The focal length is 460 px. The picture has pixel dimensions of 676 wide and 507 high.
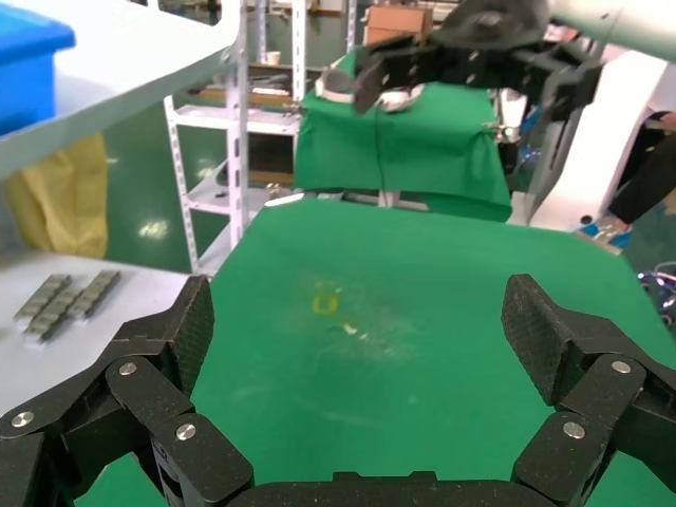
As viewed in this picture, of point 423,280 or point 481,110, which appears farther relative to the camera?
point 481,110

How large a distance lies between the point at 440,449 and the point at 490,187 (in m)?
1.181

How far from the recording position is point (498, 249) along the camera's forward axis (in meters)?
0.785

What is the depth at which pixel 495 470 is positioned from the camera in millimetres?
431

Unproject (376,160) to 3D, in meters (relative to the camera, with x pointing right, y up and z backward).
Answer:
(0.136, 0.332, -1.645)

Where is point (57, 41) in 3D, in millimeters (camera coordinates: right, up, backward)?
(-179, 135, -286)

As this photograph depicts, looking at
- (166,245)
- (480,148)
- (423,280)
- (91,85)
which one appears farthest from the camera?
(166,245)

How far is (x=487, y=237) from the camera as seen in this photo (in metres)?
0.824

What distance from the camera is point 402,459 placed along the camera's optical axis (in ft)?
1.409

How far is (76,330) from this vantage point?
0.680 m

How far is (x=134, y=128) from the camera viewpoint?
3460 millimetres

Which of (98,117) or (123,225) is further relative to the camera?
(123,225)

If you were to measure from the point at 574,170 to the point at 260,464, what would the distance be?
200.8 centimetres

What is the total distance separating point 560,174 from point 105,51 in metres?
1.966

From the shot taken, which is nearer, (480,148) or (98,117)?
(98,117)

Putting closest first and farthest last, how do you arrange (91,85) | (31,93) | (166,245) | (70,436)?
(70,436) → (31,93) → (91,85) → (166,245)

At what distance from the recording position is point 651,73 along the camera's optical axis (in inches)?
70.56

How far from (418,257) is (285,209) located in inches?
10.30

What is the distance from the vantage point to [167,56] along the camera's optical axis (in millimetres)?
518

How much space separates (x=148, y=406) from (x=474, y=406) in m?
0.462

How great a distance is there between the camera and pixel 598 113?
1882 mm

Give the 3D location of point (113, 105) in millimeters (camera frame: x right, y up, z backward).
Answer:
(-184, 122, -370)

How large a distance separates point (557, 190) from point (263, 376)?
1.929 metres
